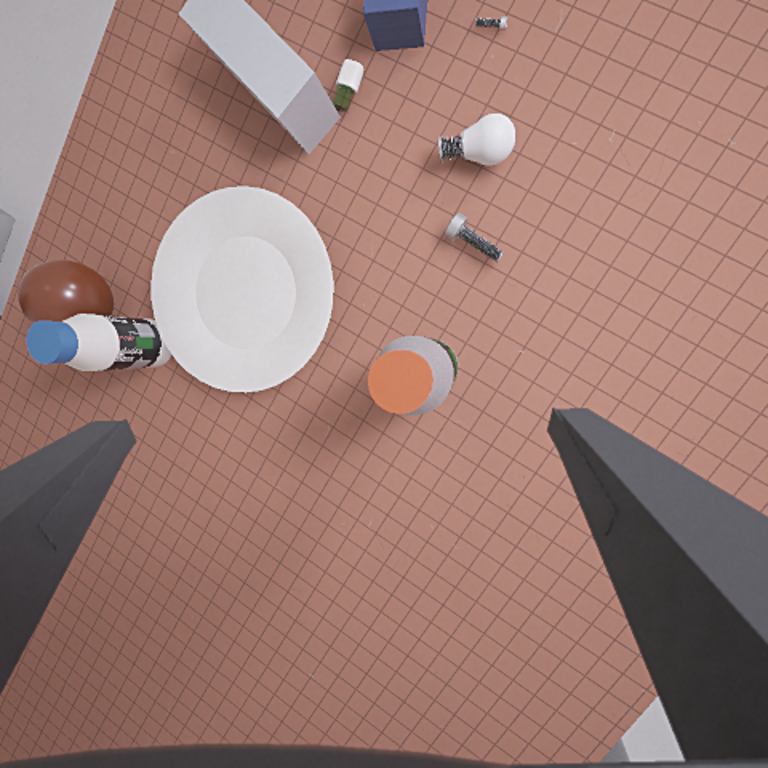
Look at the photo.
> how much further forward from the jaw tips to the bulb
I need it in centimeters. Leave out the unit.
24.5
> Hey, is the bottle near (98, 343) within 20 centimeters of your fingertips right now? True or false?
false
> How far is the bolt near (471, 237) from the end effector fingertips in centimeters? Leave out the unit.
24.5
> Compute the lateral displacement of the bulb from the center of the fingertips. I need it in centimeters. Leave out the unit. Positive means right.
+8.2
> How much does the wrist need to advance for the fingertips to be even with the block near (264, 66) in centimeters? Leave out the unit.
27.7
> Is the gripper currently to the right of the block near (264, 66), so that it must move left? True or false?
true
